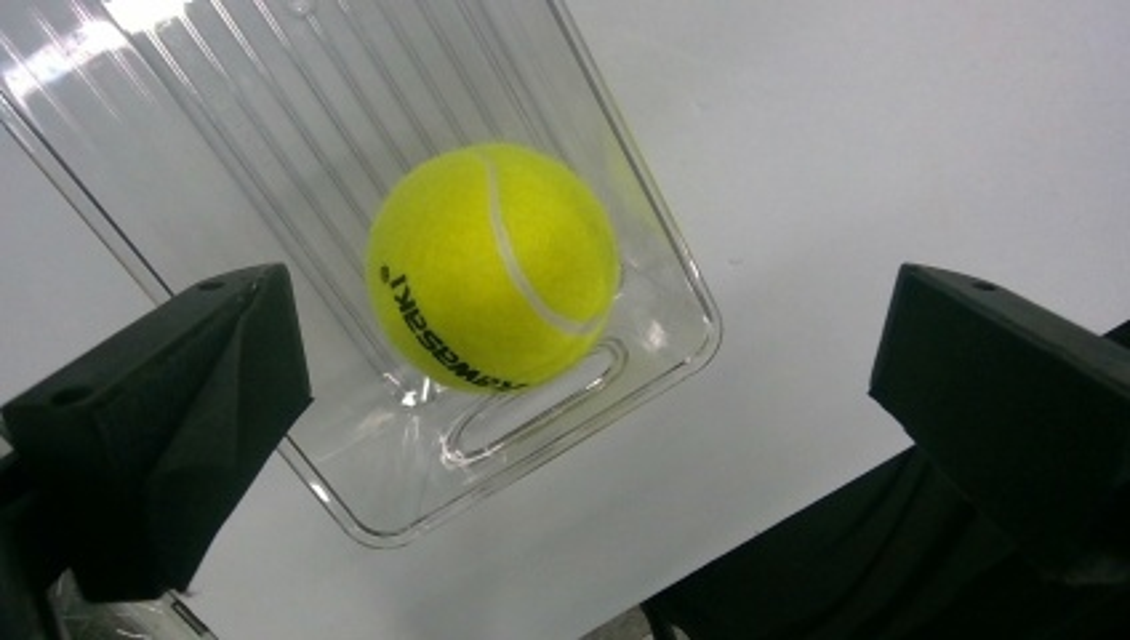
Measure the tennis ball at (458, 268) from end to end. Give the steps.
Physical size ~ 6.0 cm
Opposite edges: (366, 268), (616, 268)
Size in the image = 616 - 366 = 250 px
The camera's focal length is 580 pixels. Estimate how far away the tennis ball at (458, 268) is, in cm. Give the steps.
Depth = focal length * physical size / size in the image = 580 * 6.0 / 250 = 13.9 cm
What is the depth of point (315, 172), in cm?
17.7
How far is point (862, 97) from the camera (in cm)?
19.9
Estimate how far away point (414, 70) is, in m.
0.174
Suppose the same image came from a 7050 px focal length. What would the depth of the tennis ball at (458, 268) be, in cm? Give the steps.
Depth = focal length * physical size / size in the image = 7050 * 6.0 / 250 = 169.2 cm
